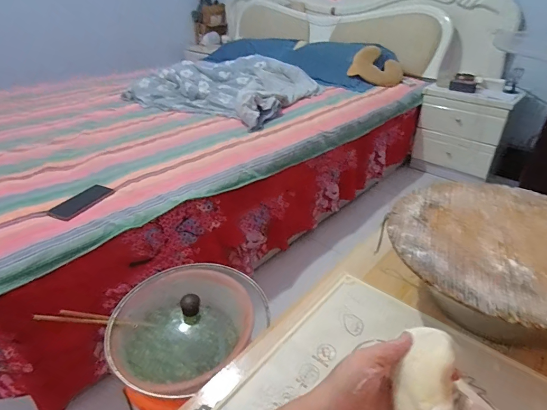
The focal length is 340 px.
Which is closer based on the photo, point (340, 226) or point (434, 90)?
point (340, 226)

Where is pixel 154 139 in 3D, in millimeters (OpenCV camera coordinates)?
(-459, -252, 1349)

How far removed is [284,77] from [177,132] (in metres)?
0.798

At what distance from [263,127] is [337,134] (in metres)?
0.326

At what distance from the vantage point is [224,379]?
1.629ft

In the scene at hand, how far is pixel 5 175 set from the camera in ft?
3.531

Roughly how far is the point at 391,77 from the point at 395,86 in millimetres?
89

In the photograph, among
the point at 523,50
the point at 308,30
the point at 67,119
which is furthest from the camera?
the point at 308,30

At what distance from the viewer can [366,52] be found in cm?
191.7

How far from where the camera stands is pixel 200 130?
1.406 meters

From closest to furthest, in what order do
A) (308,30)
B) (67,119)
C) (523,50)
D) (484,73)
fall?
(67,119) < (523,50) < (484,73) < (308,30)

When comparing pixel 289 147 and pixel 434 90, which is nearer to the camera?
pixel 289 147

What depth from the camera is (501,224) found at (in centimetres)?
55.7

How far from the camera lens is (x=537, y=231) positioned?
1.767 ft

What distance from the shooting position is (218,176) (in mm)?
1115

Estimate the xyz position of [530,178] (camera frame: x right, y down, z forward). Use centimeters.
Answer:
(81.5, -8.3, 105.6)

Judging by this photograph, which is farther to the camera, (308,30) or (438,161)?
(308,30)

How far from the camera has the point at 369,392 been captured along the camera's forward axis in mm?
289

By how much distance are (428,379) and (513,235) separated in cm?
35.4

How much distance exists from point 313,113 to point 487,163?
1.014 meters

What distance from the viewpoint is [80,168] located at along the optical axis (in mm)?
1147

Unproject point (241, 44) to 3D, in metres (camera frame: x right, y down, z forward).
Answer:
(-0.221, -1.133, 2.437)

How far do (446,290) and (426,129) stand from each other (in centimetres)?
172.8
